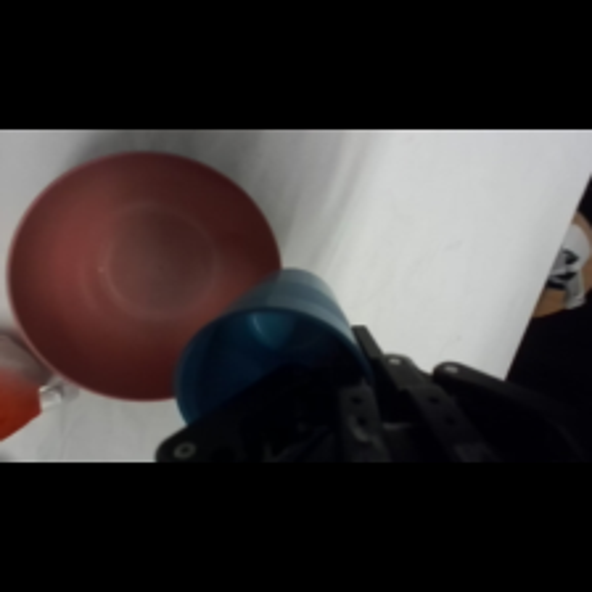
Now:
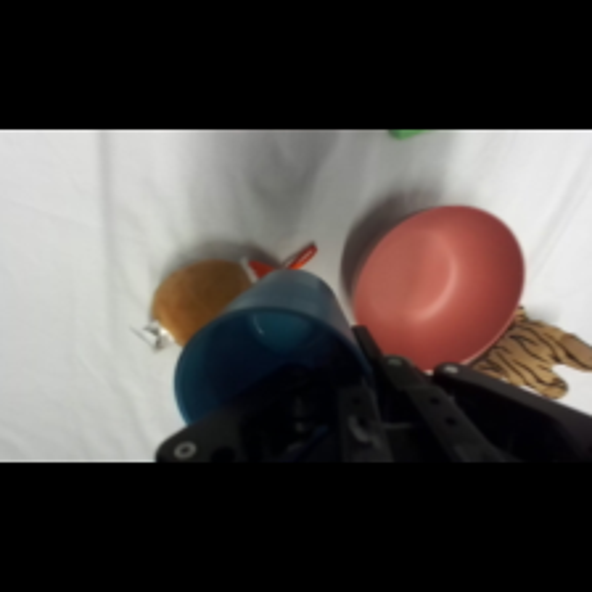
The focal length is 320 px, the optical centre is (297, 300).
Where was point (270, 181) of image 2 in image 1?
out of view
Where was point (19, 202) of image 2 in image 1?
out of view
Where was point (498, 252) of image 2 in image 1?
[256, 238]
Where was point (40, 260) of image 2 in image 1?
out of view
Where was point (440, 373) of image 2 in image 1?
on the gripper
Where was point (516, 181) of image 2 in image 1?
[291, 161]
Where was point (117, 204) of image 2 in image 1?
out of view
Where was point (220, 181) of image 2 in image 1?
out of view
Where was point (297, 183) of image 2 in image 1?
out of view
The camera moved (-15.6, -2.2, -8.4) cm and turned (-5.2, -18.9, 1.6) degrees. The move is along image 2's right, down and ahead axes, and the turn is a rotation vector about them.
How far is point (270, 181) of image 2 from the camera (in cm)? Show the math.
In image 1: out of view, so can't triangulate
Depth by eye ≈ 31.8 cm
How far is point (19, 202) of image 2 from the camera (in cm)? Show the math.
In image 1: out of view, so can't triangulate
Depth by eye ≈ 30.1 cm
